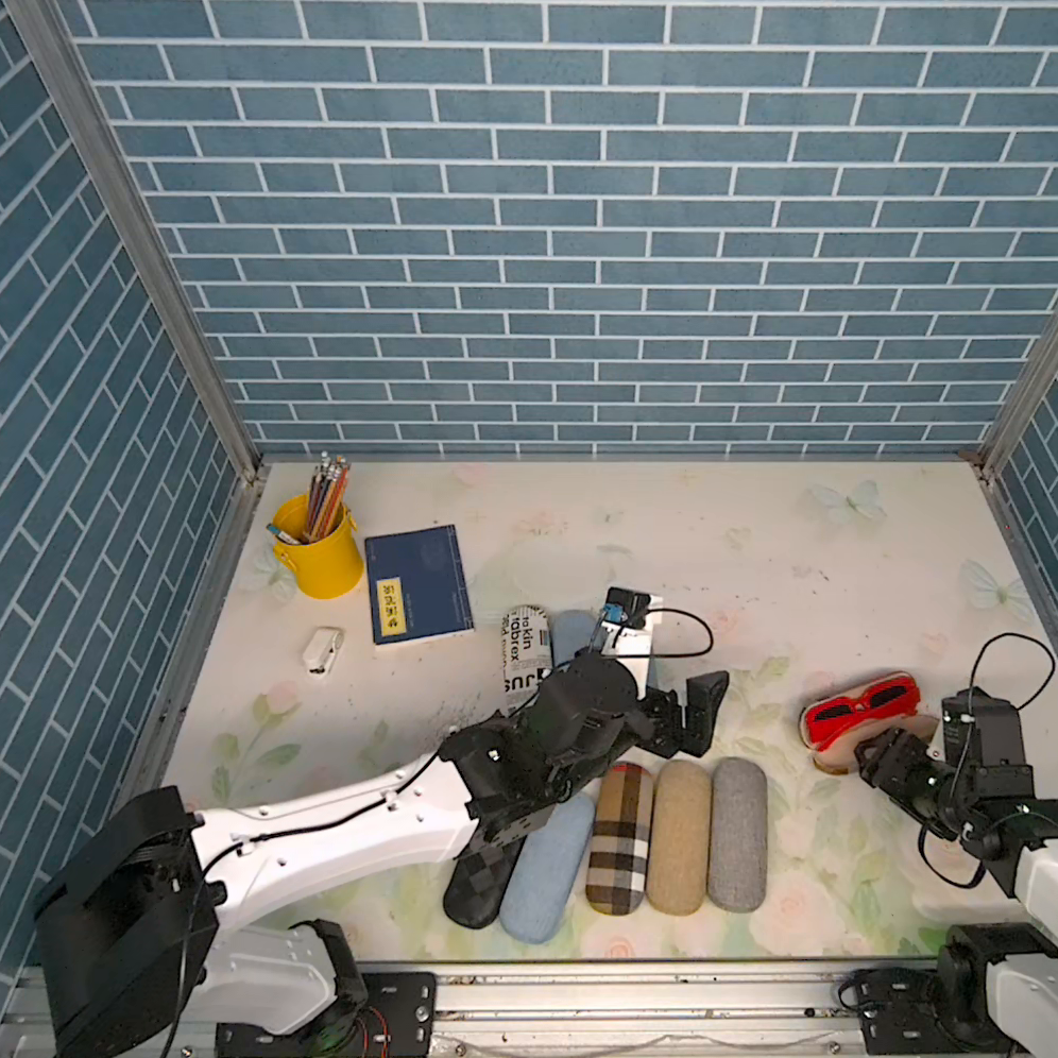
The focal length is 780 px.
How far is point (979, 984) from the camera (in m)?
0.65
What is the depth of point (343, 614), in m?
1.05
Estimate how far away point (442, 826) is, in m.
0.53
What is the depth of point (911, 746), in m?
0.79
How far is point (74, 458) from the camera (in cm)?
85.4
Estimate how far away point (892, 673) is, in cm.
94.5
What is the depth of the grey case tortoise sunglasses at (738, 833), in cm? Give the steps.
True span ≈ 15.7 cm
Opposite edges: (738, 757), (738, 909)
Span in pixels = 909 − 757 = 152 px
Distance = focal length × true span / span in pixels = 780 × 15.7 / 152 = 80.6 cm
